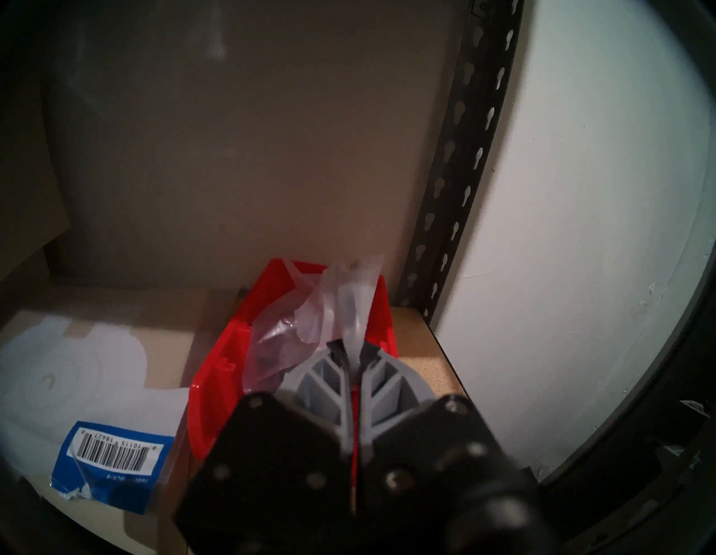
(1) Where along the depth axis is the white label at (115,452), counting from the camera? Reply in plain English.
Solution: The depth is 9.4 centimetres.
(2) How much distance lies between the spot at pixel (291,215) and the white label at (115,452), point to point? Reply in plain English.
Solution: Best guess: 24.8 centimetres.
(3) what's the real distance the spot at pixel (160,115) to the spot at pixel (401,91)
Reply in plain English.
Solution: That's roughly 23.3 centimetres.
(4) Please determine how far apart the spot at pixel (137,224) and the spot at pixel (299,244) are. Reply in plain English.
Solution: The distance is about 18.2 centimetres.
(5) I'd like the distance from the camera to the spot at pixel (160,115). Reply in plain English.
Solution: The depth is 22.3 centimetres.
(6) how far away is the spot at pixel (223,363) from the spot at pixel (548,414)
Reply in plain English.
Solution: About 80.6 centimetres.
(7) does the spot at pixel (291,215) exceed 40 centimetres in distance from the camera
Solution: no
(8) Where along the depth axis is the spot at pixel (223,363), counting from the camera? Reply in plain English.
Solution: Close to 13.7 centimetres.
